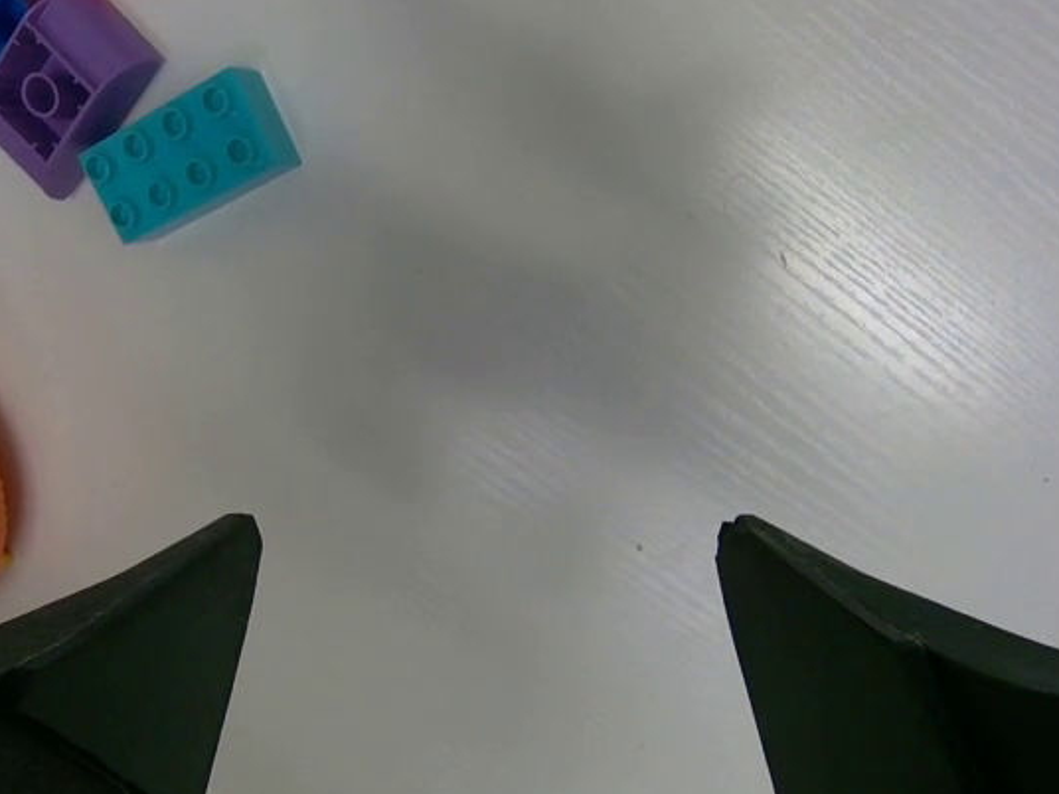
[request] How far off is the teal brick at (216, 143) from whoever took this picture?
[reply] 9.4 inches.
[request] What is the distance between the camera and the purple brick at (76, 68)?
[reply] 9.4 inches.
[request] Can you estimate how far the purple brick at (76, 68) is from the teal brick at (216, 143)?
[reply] 1.9 inches.
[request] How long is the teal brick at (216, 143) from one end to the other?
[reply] 2.6 inches.
